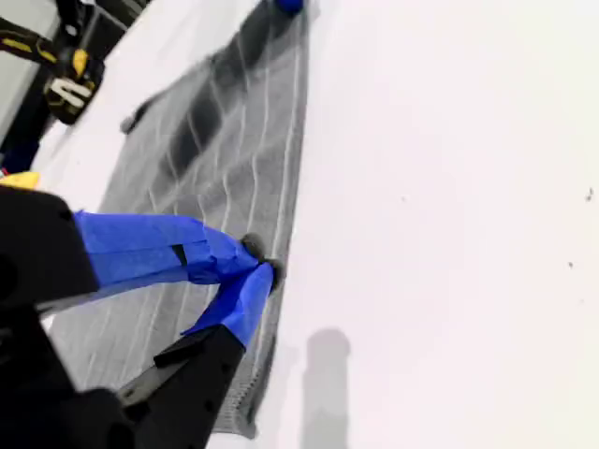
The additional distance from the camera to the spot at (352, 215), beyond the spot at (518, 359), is 5.9 centimeters.
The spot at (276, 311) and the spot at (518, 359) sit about 9.8 centimeters from each other.
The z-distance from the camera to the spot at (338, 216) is 18.4 centimeters.
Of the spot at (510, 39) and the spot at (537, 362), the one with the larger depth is the spot at (510, 39).
